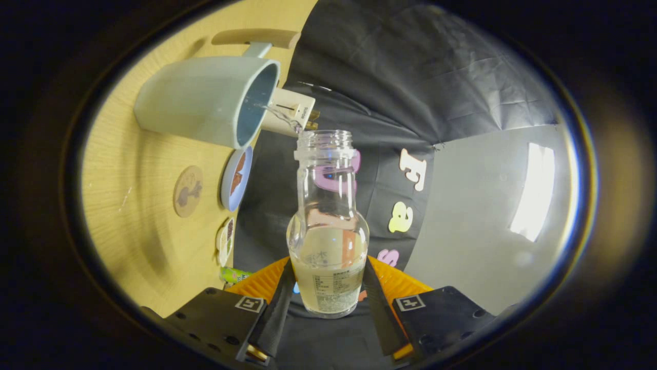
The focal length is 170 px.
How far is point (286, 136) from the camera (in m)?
0.879
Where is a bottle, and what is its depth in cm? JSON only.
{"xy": [327, 227], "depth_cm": 10.3}
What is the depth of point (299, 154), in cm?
10.2
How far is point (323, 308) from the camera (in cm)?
11.2
